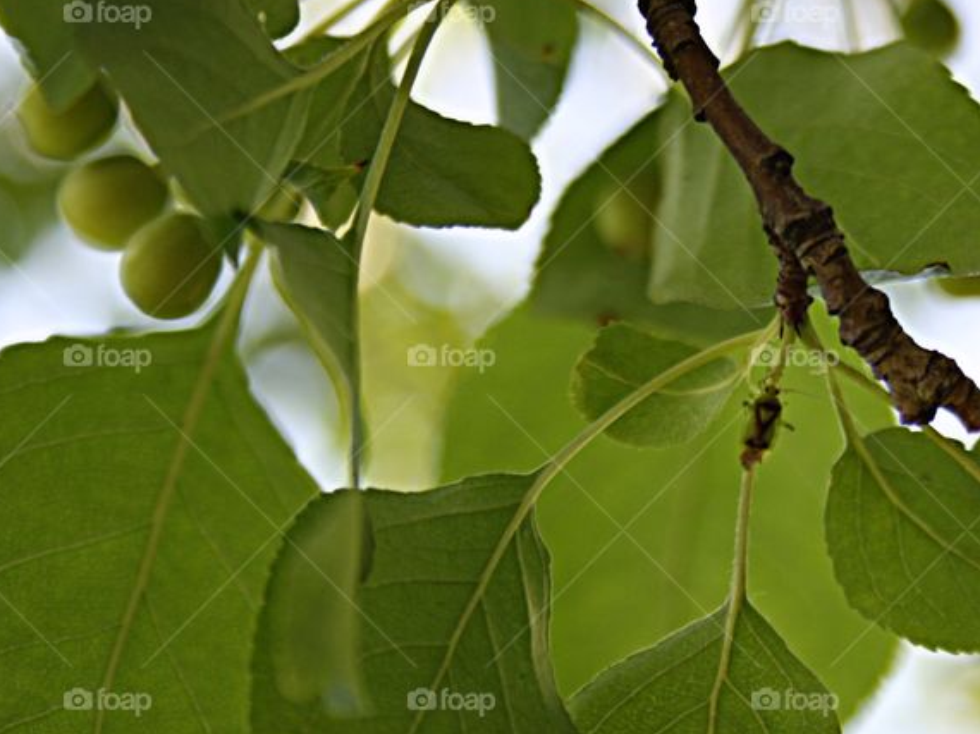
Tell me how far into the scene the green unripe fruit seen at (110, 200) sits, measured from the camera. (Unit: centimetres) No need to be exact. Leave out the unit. 31
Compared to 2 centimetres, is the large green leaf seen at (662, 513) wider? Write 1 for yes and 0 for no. 1
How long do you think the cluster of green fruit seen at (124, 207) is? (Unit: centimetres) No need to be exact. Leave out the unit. 3
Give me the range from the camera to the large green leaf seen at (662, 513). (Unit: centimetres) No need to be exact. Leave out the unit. 35
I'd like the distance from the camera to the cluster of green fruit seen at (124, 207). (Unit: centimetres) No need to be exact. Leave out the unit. 31
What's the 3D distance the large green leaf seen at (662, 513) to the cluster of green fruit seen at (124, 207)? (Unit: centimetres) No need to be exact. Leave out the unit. 8
